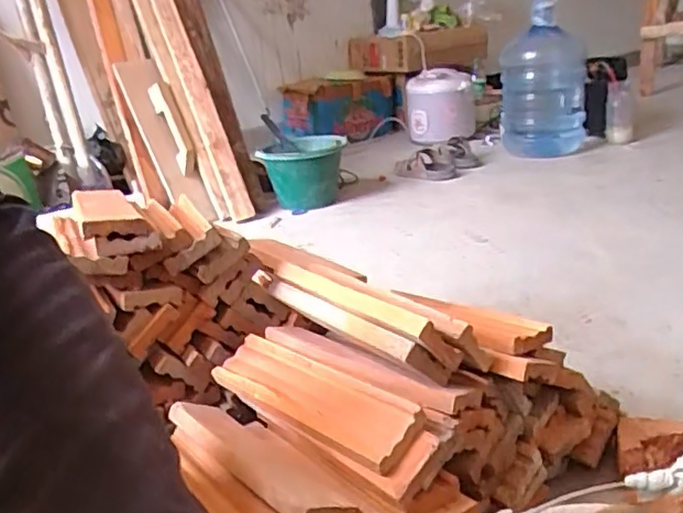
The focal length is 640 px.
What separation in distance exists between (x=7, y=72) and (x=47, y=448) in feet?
6.737

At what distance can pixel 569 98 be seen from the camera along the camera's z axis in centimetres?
205.0

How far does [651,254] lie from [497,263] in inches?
11.38

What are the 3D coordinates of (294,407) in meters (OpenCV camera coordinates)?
(-0.042, 0.135, 0.565)

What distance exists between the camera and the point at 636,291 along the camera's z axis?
1.088 meters

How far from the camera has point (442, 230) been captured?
59.43 inches

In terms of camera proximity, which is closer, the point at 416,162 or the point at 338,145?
the point at 338,145

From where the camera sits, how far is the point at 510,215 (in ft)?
5.023

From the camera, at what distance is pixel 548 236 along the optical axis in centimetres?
138.2

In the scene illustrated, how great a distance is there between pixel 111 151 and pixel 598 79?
1622mm

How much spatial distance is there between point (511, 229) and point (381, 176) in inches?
31.34

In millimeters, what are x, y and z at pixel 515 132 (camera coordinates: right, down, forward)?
(578, -413, 2160)

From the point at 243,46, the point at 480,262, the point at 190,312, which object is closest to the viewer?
the point at 190,312

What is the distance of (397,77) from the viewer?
2659 millimetres

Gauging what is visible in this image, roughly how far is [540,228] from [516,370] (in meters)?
0.919

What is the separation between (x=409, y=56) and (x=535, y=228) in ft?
4.364

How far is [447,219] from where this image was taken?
154.4cm

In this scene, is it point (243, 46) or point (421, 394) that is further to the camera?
point (243, 46)

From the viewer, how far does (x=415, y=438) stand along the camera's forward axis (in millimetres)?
513

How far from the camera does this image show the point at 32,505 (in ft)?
0.777

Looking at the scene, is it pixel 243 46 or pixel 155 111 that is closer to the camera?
pixel 155 111

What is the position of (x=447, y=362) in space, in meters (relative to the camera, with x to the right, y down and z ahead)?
(0.090, 0.091, 0.551)

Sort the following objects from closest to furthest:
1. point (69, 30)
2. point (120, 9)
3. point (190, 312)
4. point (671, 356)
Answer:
point (190, 312)
point (671, 356)
point (120, 9)
point (69, 30)
